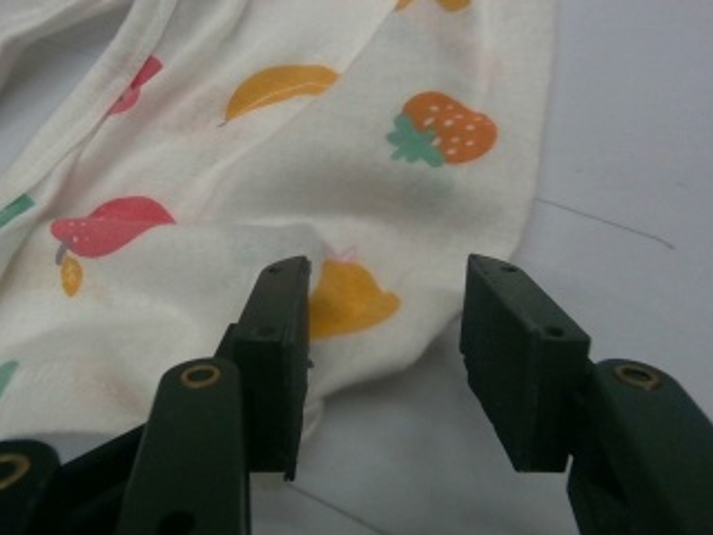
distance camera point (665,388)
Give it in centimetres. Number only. 6.8
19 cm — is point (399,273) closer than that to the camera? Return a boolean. true
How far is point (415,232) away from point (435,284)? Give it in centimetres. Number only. 1.7
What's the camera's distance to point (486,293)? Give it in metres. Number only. 0.088
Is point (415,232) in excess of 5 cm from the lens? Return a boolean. true
